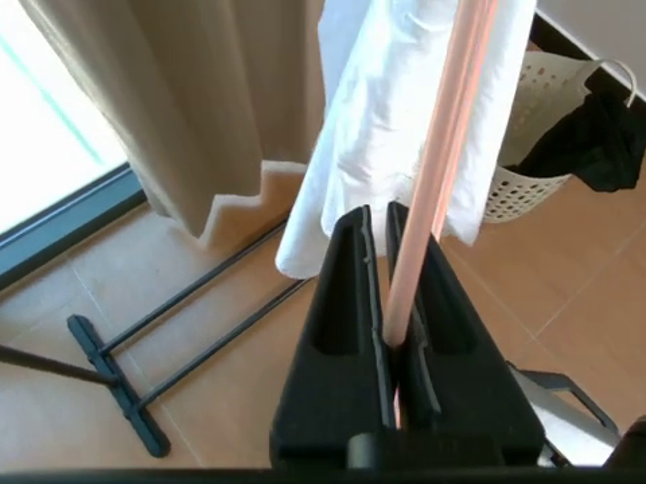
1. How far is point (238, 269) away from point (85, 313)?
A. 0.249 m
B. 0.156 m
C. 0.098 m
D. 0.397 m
D. 0.397 m
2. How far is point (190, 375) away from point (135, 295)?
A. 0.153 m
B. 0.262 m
B. 0.262 m
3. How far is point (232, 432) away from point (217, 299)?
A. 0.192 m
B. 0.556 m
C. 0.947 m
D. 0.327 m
D. 0.327 m
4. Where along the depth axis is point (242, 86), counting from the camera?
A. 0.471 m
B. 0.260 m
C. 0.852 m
C. 0.852 m
